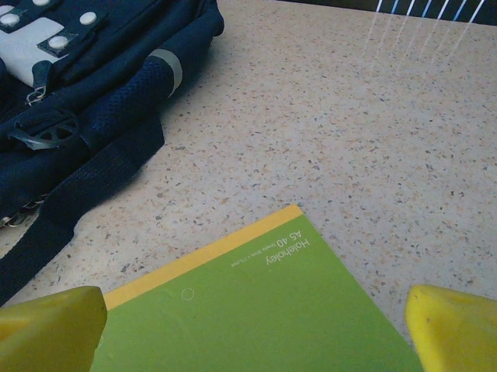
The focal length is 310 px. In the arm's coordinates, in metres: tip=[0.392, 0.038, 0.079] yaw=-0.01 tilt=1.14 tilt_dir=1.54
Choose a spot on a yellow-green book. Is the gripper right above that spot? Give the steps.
Yellow-green book: at (256, 310)
Going straight down, the gripper lands at: (248, 348)
Offset right in the picture ≈ 0.005 m
Offset up in the picture ≈ 0.017 m
Picture right, in the arm's axes = (cos(yaw), sin(yaw)) = (cos(-0.01), sin(-0.01)) = (1.000, -0.010)
Picture up, in the arm's axes = (-sin(yaw), cos(yaw)) = (0.010, 1.000)
Move = offset right · picture right + offset up · picture up = 0.005 · (1.000, -0.010) + 0.017 · (0.010, 1.000) = (0.005, 0.017) m
Goal = tip + move = (0.392, 0.038) + (0.005, 0.017) = (0.397, 0.055) m
Length of the move = √(0.005² + 0.017²) = 0.018 m
Lined up (within 0.02 m)? 0.018 < 0.02, so yes
